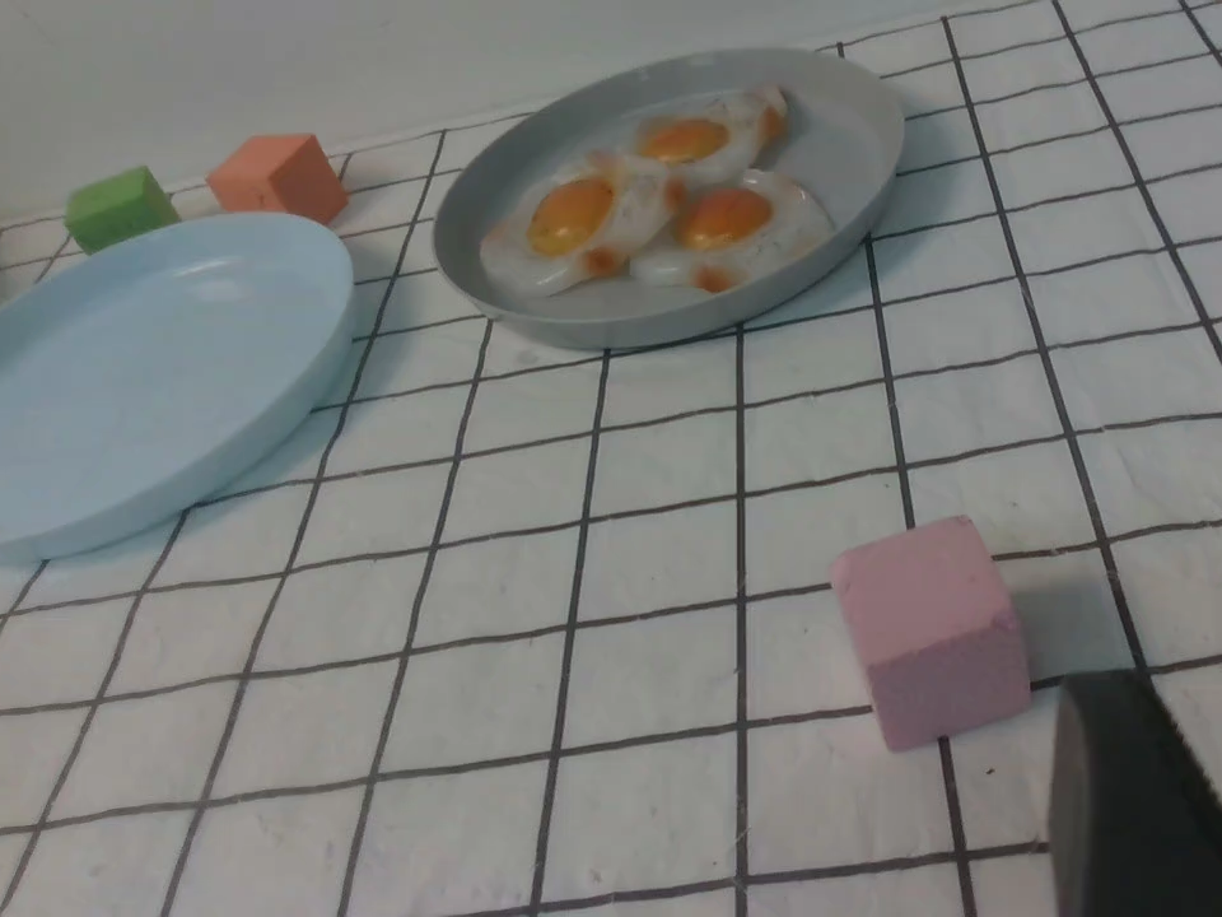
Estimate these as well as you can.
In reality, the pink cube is 3.5 cm wide.
